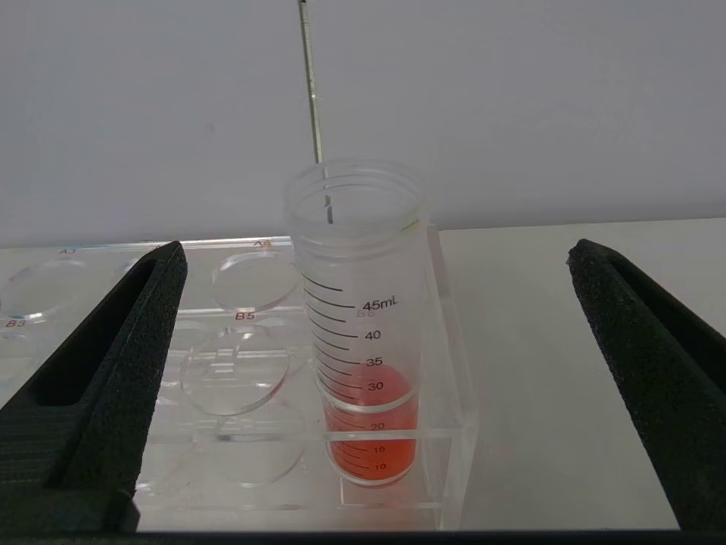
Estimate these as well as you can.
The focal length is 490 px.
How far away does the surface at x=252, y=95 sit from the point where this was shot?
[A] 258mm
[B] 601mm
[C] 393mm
[A]
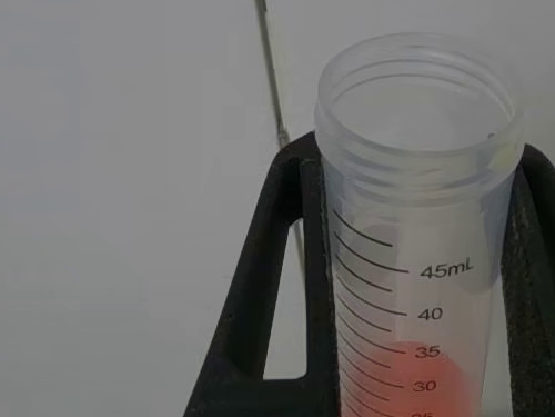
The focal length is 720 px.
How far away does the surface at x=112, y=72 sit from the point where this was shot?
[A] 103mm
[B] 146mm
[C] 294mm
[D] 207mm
[C]
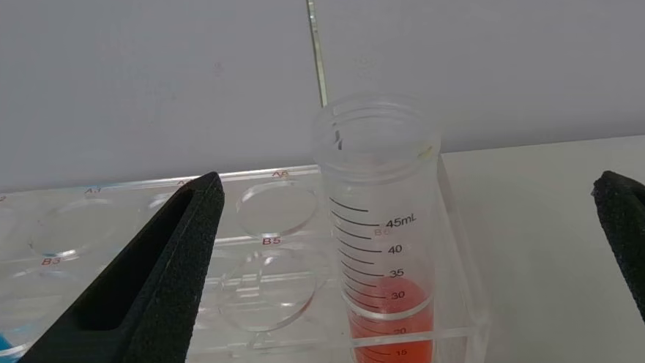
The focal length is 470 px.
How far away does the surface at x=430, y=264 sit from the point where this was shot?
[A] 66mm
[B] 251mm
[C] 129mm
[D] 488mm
[C]
